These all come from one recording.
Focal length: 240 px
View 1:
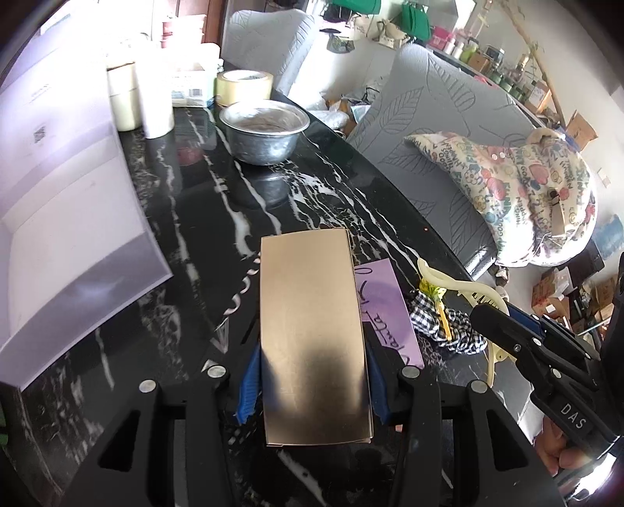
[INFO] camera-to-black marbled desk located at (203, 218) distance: 20.3 centimetres
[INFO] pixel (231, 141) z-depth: 22.5 centimetres
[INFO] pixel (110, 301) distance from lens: 12.8 centimetres
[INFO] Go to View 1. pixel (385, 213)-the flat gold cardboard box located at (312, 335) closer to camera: the flat gold cardboard box located at (312, 335)
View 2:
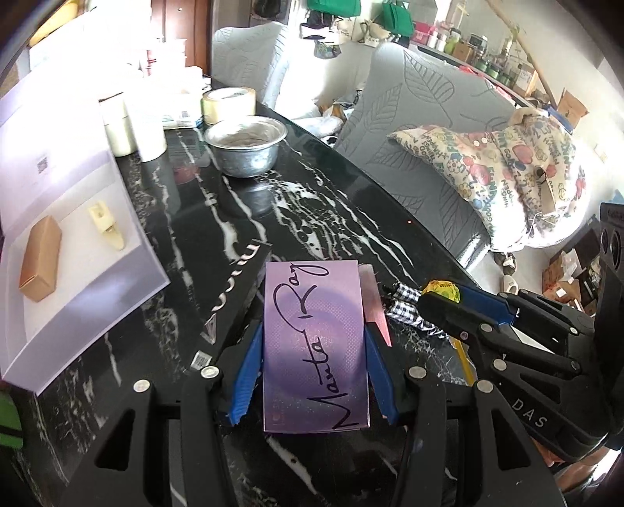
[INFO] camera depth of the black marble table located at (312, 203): 26.7 centimetres
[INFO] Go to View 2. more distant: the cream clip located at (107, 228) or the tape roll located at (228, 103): the tape roll
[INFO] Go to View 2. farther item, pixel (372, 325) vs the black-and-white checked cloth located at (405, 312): the black-and-white checked cloth located at (405, 312)
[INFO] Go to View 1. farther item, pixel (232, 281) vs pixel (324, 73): pixel (324, 73)
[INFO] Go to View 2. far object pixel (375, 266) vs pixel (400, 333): pixel (375, 266)
